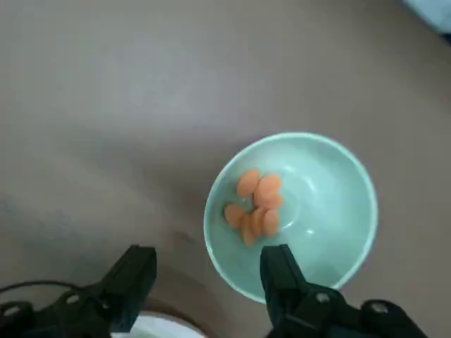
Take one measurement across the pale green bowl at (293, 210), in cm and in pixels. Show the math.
Actual span ≈ 13.1 cm
Edge pixels: (203, 232), (375, 197)
Span in the image = √((375 - 203)² + (232 - 197)²) = 176 px
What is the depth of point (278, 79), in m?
0.228
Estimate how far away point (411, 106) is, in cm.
24.3
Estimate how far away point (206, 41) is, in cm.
21.8
